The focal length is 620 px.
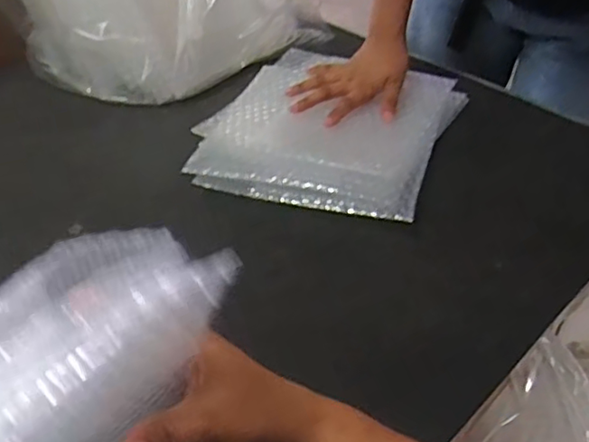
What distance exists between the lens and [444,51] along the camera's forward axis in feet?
2.98

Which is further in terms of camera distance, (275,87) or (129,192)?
(275,87)

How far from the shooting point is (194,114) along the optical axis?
0.77 meters

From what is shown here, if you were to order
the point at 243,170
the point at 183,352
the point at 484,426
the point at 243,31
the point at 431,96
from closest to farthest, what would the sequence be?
the point at 183,352 < the point at 484,426 < the point at 243,170 < the point at 431,96 < the point at 243,31

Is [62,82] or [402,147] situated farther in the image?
[62,82]

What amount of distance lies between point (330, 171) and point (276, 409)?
1.113 ft

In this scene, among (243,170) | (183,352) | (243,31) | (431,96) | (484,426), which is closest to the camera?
(183,352)

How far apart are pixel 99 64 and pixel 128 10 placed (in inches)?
3.13

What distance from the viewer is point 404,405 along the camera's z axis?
52.2cm

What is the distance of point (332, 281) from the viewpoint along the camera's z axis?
1.980 ft

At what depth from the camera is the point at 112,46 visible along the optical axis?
0.79m

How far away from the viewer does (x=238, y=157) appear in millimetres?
679

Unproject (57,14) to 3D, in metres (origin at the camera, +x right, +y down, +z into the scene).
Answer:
(-0.298, -0.259, 0.792)

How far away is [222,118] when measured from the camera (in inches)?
28.90

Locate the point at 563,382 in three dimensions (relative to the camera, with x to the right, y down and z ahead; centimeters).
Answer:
(22.4, 13.5, 50.9)

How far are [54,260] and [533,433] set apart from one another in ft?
1.40

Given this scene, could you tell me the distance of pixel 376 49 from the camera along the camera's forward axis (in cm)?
74.4

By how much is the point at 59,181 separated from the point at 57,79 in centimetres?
22.1

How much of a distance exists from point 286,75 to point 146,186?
9.71 inches

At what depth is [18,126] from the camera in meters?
0.79

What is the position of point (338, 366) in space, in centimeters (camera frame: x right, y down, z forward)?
(4.0, 13.3, 56.6)

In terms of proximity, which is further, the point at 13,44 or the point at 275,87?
the point at 13,44

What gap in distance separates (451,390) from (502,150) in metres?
0.31
